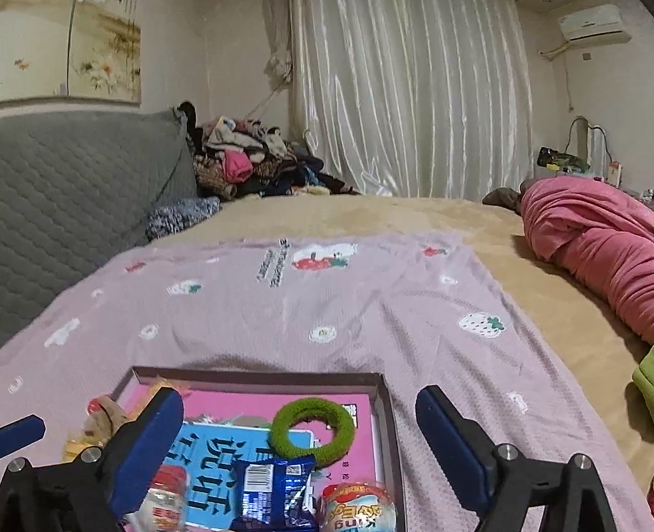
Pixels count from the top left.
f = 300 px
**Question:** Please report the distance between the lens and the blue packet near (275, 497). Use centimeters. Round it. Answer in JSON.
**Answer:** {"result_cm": 18}

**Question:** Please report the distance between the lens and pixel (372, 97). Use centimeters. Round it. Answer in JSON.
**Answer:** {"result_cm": 211}

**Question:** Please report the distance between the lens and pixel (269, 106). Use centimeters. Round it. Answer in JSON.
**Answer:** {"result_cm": 228}

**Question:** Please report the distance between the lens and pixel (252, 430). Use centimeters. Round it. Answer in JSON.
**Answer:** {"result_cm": 26}

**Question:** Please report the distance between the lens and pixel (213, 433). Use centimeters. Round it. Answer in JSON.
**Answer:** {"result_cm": 26}

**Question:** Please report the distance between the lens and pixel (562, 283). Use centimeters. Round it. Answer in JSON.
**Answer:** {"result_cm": 55}

